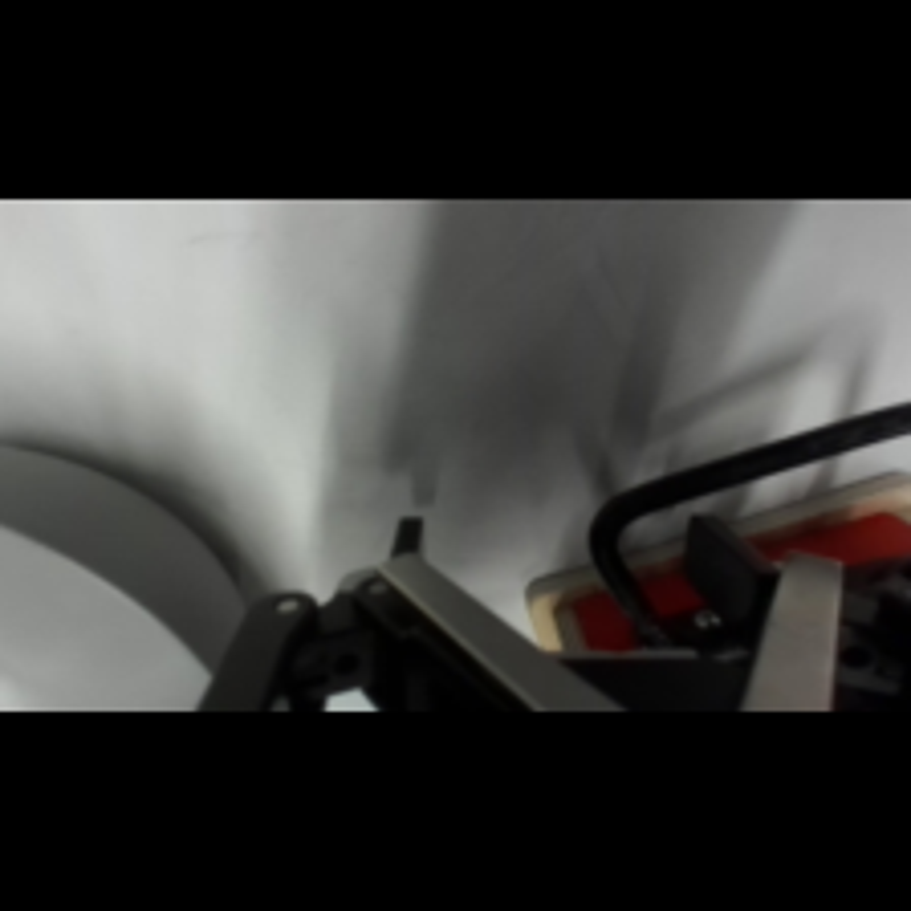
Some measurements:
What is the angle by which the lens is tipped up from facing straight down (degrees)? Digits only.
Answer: 23
